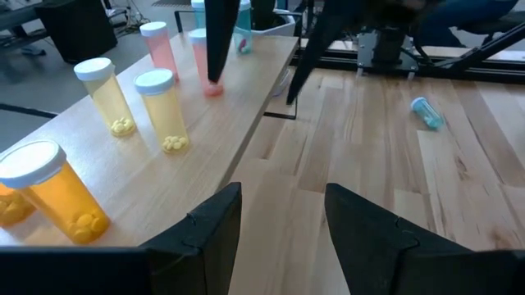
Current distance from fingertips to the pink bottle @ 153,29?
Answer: Roughly 0.239 m.
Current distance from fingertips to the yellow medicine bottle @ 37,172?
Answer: Roughly 0.112 m.
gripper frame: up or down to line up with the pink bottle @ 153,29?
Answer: Up.
